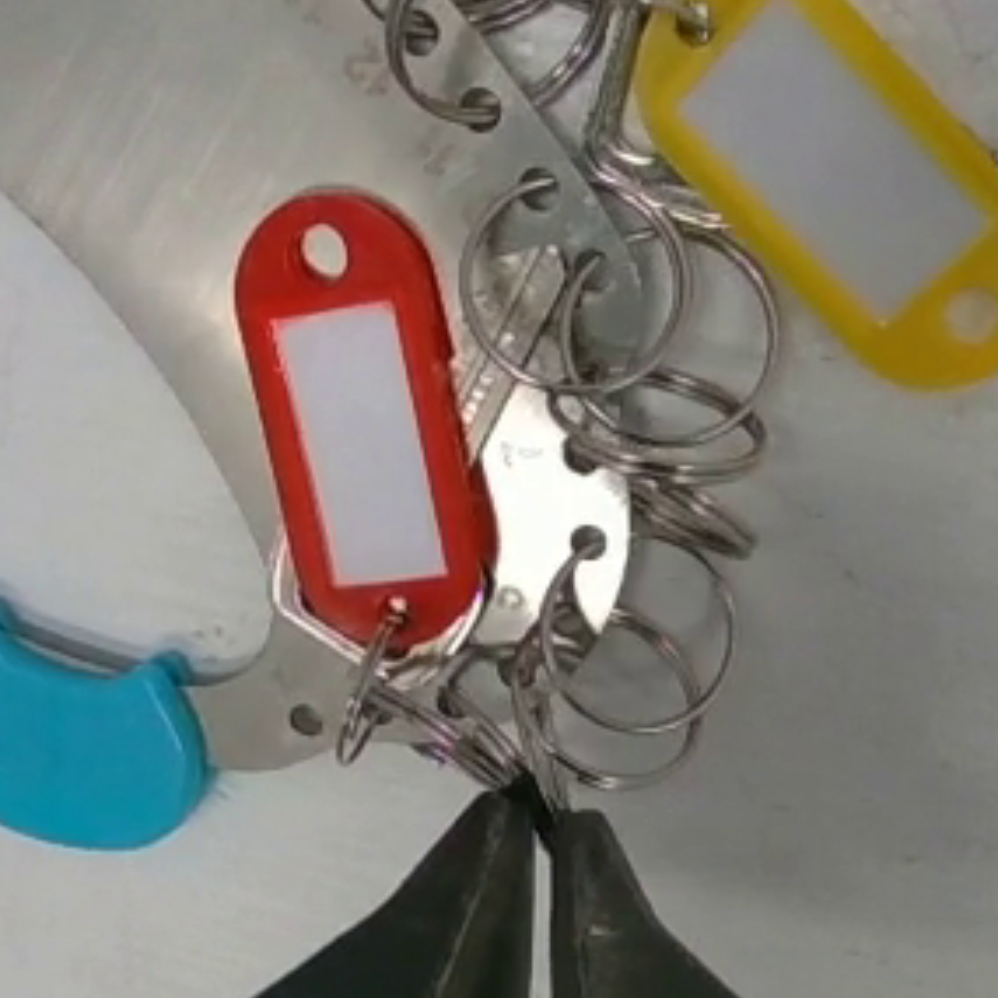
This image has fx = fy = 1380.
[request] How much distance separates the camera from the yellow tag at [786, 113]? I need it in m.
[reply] It's about 0.134m away.
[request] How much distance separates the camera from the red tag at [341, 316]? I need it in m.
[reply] It's about 0.147m away.
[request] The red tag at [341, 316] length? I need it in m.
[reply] Probably 0.050m.
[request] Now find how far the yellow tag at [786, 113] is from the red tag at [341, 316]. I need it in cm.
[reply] I'd say 5.0cm.
